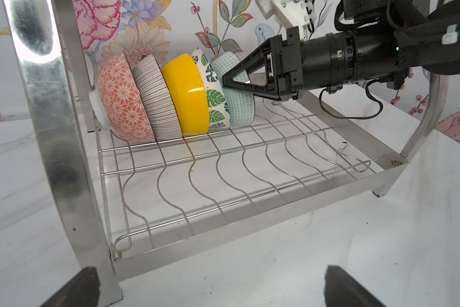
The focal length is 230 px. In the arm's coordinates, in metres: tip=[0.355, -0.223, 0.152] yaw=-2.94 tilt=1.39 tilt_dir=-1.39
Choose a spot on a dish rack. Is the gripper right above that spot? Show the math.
Dish rack: pixel (191, 192)
Where the gripper would land: below the image
Gap right in the image: about -0.014 m
Gap up in the image: about 0.170 m
Image right, in the arm's axes = (cos(yaw), sin(yaw)) = (cos(-2.94), sin(-2.94)) = (-0.980, -0.200)
Image up, in the arm's axes = (-sin(yaw), cos(yaw)) = (0.200, -0.980)
Move = gap right * image right + gap up * image up = -0.014 * (-0.980, -0.200) + 0.170 * (0.200, -0.980) = (0.048, -0.164) m
Target = tip + move = (0.355, -0.223) + (0.048, -0.164) = (0.403, -0.387) m
Distance to move = sqrt(0.048^2 + (-0.164)^2) = 0.171 m
Lined up (within 0.02 m)? 0.171 >= 0.02, so no
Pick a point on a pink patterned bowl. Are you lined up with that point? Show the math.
Pink patterned bowl: pixel (116, 87)
Where the gripper would land: below the image
Gap right in the image: about -0.105 m
Gap up in the image: about 0.200 m
Image right, in the arm's axes = (cos(yaw), sin(yaw)) = (cos(-2.94), sin(-2.94)) = (-0.980, -0.200)
Image up, in the arm's axes = (-sin(yaw), cos(yaw)) = (0.200, -0.980)
Move = gap right * image right + gap up * image up = -0.105 * (-0.980, -0.200) + 0.200 * (0.200, -0.980) = (0.143, -0.175) m
Target = tip + move = (0.355, -0.223) + (0.143, -0.175) = (0.498, -0.398) m
Distance to move = sqrt(0.143^2 + (-0.175)^2) = 0.226 m
Lined up (within 0.02 m)? 0.226 >= 0.02, so no
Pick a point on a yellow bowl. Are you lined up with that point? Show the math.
Yellow bowl: pixel (182, 76)
Where the gripper would land: below the image
Gap right in the image: about -0.037 m
Gap up in the image: about 0.238 m
Image right, in the arm's axes = (cos(yaw), sin(yaw)) = (cos(-2.94), sin(-2.94)) = (-0.980, -0.200)
Image up, in the arm's axes = (-sin(yaw), cos(yaw)) = (0.200, -0.980)
Move = gap right * image right + gap up * image up = -0.037 * (-0.980, -0.200) + 0.238 * (0.200, -0.980) = (0.084, -0.226) m
Target = tip + move = (0.355, -0.223) + (0.084, -0.226) = (0.439, -0.449) m
Distance to move = sqrt(0.084^2 + (-0.226)^2) = 0.241 m
Lined up (within 0.02 m)? 0.241 >= 0.02, so no
